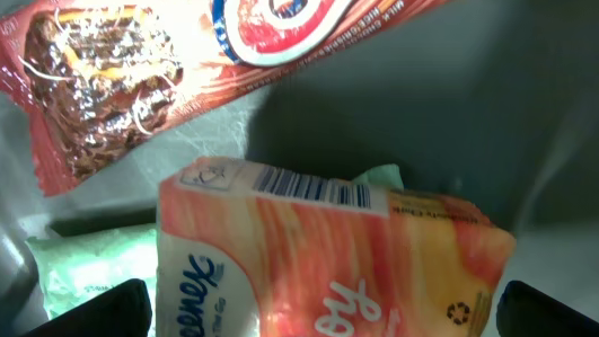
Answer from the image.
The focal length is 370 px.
Say the depth of pixel 589,275. Measure in millimetres. Tell me briefly. The camera is 112 millimetres from pixel 589,275.
Say the depth of pixel 422,90. Measure in millimetres. Tell me briefly. The camera is 100 millimetres from pixel 422,90.
Say the depth of pixel 199,37. Measure in millimetres. Tell me briefly. The camera is 87 millimetres from pixel 199,37.
Say the depth of pixel 322,120. Measure in millimetres. Tell me briefly. The camera is 107 millimetres from pixel 322,120.
Say the depth of pixel 41,215. Measure in millimetres. Tell me briefly. The camera is 137 millimetres from pixel 41,215.
